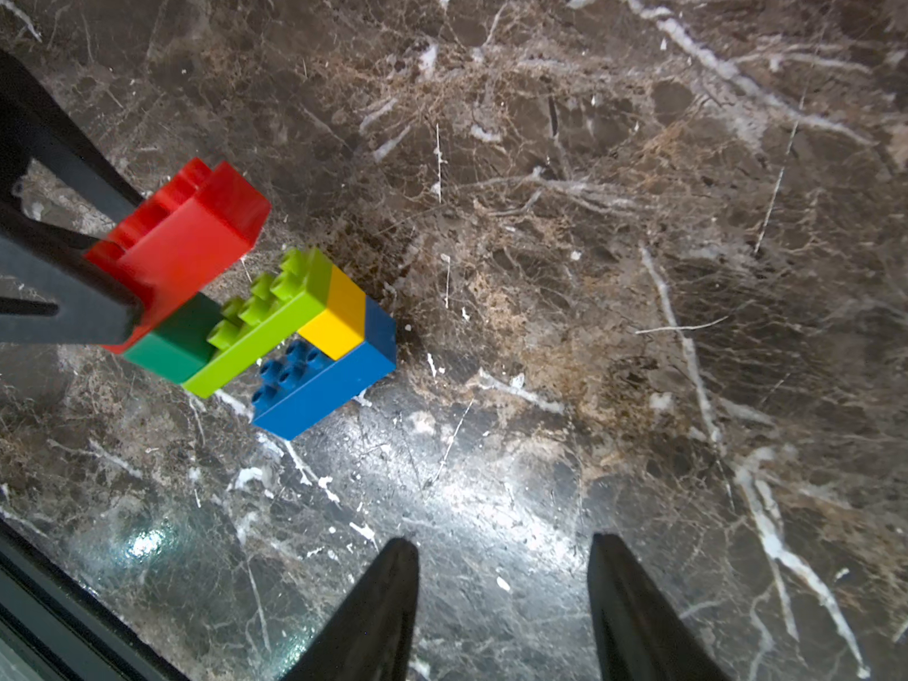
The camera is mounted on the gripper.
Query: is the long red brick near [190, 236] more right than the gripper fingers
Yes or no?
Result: no
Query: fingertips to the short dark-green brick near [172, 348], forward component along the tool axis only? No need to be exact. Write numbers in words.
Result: fifty-three millimetres
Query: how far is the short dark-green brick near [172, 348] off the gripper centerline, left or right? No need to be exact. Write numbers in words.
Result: one hundred fifteen millimetres to the left
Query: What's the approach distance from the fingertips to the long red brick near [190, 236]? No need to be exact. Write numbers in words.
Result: fifty-two millimetres
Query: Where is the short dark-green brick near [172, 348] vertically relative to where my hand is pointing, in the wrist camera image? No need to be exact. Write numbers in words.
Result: twenty-seven millimetres up
